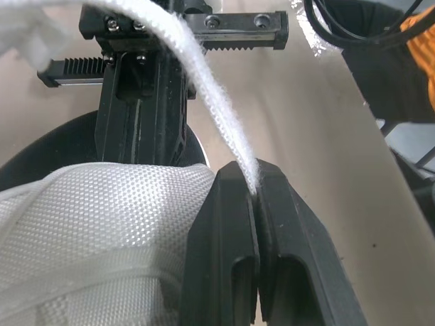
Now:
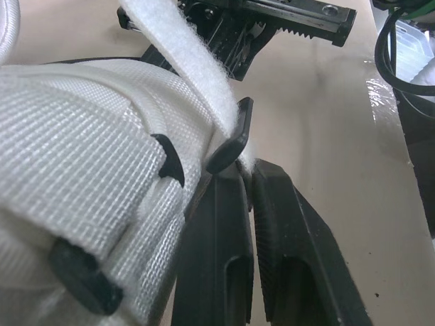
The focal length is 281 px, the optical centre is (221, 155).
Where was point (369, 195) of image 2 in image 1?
[342, 155]
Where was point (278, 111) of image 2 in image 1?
[236, 99]
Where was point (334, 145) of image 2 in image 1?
[297, 116]
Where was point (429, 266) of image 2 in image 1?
[404, 200]
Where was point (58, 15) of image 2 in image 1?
out of view
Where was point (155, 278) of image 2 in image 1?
out of view
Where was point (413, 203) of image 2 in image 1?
[377, 146]
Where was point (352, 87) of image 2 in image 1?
[293, 40]
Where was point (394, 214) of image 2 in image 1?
[365, 164]
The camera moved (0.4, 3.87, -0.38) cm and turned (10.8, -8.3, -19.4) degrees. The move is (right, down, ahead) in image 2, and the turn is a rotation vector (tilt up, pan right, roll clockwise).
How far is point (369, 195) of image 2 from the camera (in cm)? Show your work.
In image 1: (342, 155)
Lens distortion: small
Corrected for the turn = (342, 155) rotated by (-10.8, 8.3, 19.4) degrees = (381, 262)
Disparity in y = 262 - 195 = 67 px
Pixels from centre = 262 - 155 = 107 px
Depth = (focal length * move down - pixels from centre * move ahead) / disparity = (281 * 3.87 - 107 * (-0.38)) / 67 = (1087.47 - (-40.66)) / 67 = 1128.13 / 67 = 16.8 cm
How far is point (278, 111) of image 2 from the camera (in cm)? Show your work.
In image 1: (236, 99)
Lens distortion: small
Corrected for the turn = (236, 99) rotated by (-10.8, 8.3, 19.4) degrees = (285, 166)
Disparity in y = 166 - 111 = 55 px
Pixels from centre = 166 - 155 = 11 px
Depth = (focal length * move down - pixels from centre * move ahead) / disparity = (281 * 3.87 - 11 * (-0.38)) / 55 = (1087.47 - (-4.18)) / 55 = 1091.65 / 55 = 19.8 cm
